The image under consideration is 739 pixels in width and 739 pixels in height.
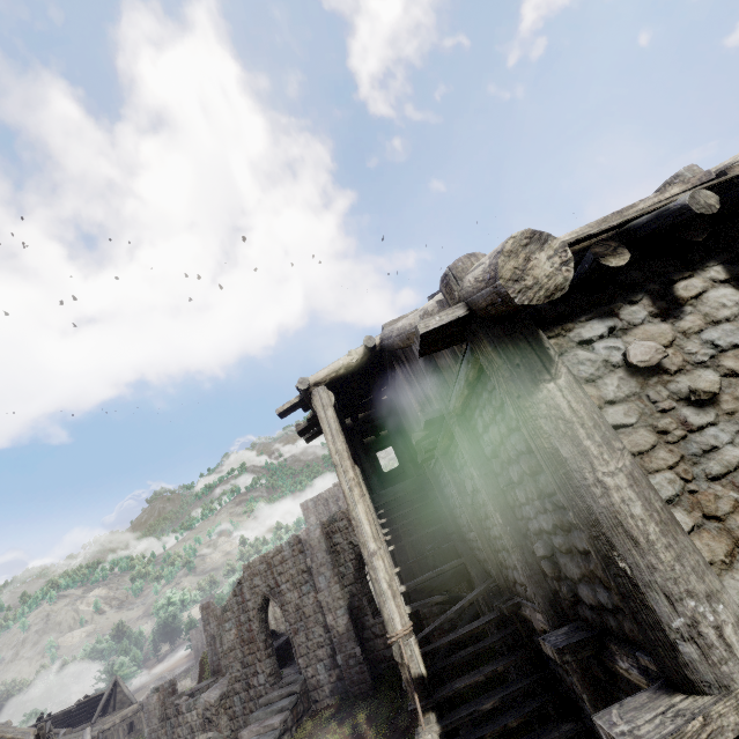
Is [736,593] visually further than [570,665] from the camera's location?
No

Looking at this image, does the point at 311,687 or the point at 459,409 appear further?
the point at 311,687

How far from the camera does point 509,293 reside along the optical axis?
8.47ft

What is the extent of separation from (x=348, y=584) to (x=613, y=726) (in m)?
18.0

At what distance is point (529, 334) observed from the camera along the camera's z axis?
307 centimetres

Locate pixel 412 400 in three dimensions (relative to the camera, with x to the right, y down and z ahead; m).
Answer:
(0.96, 0.70, 8.25)

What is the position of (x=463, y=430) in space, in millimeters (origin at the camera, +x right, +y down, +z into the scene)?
(1336, 875, 5244)

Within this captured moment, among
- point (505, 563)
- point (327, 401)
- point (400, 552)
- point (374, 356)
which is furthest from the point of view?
point (400, 552)

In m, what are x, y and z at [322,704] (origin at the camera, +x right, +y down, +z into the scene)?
(-2.18, 15.59, 17.15)

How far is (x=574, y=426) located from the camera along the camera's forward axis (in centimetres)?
267

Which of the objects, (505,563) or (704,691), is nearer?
(704,691)

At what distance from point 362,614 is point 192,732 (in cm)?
1278

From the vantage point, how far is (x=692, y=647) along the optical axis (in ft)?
6.79

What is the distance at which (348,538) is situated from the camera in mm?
18387

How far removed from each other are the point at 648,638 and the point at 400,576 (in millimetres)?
9671

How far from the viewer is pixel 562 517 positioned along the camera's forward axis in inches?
131

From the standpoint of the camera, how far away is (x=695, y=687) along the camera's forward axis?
2.04 m

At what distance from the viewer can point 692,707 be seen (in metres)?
1.98

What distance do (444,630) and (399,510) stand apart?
7521mm

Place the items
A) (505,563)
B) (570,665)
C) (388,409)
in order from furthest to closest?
1. (388,409)
2. (505,563)
3. (570,665)

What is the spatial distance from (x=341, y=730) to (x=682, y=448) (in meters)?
18.4

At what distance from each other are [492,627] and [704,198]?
1082cm

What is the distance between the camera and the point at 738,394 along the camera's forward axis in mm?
2839
